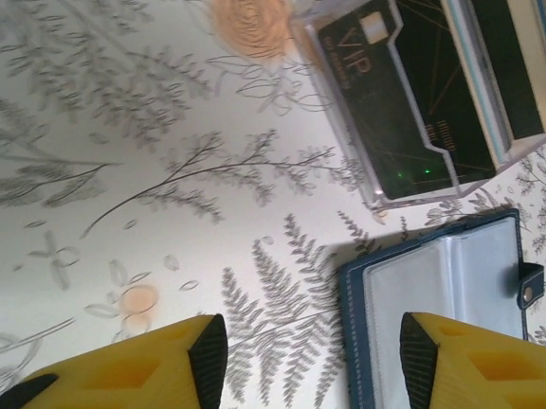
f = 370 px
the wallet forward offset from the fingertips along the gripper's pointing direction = 112 millimeters.
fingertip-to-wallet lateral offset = 94 millimeters right.
